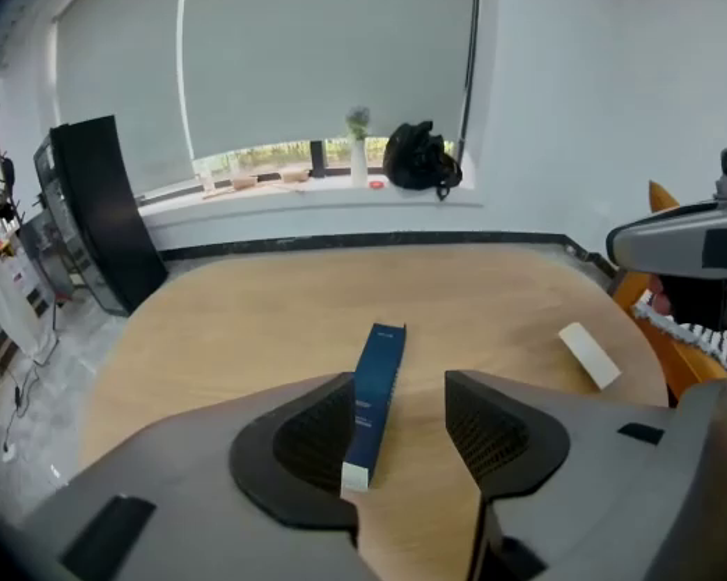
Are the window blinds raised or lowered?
Mostly lowered

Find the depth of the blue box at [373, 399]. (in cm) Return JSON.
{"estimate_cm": 20.3}

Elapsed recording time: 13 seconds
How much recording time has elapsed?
The elapsed recording time is 13 seconds.

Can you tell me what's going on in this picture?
A gripper reaches over a light wooden table holding a narrow dark blue box and a small white box, with a window, a black bag and a plant in the background.

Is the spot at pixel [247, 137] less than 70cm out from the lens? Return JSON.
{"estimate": false}

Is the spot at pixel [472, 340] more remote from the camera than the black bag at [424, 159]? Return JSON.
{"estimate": false}

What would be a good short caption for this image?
Gripper reaching toward a blue box

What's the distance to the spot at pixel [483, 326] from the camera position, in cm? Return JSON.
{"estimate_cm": 27.2}

